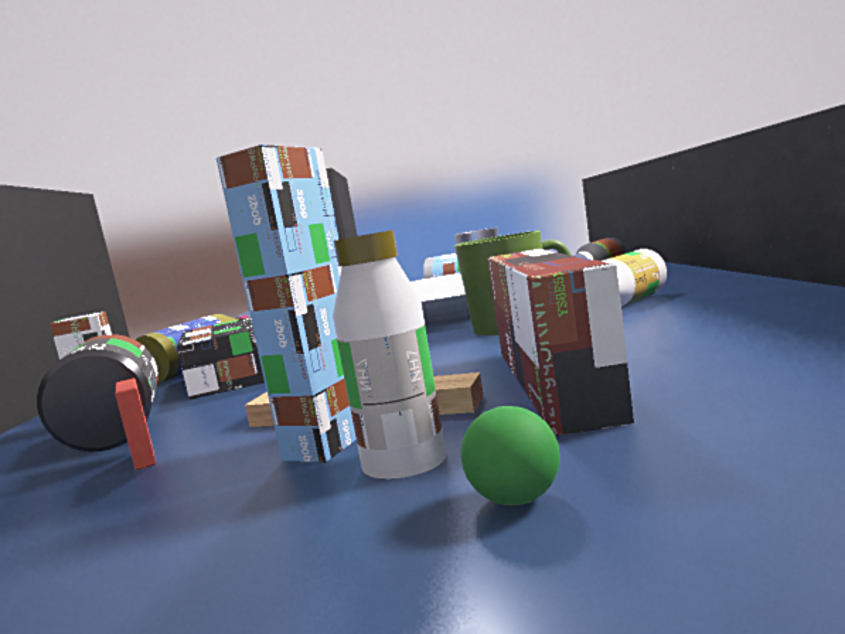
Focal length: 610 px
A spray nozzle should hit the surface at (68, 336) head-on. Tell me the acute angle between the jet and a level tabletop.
0°
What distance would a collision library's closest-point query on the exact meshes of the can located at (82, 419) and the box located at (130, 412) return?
0.024 m
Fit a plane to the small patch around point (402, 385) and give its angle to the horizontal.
90°
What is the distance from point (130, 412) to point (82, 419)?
0.075 m
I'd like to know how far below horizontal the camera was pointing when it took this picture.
8°
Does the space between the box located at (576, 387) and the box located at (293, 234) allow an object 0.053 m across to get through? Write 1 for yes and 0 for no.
1
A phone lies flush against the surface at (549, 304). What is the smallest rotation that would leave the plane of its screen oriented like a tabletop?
90°
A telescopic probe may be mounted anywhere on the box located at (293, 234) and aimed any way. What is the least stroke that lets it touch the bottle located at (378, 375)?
0.022 m
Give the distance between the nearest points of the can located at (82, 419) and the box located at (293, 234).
0.140 m
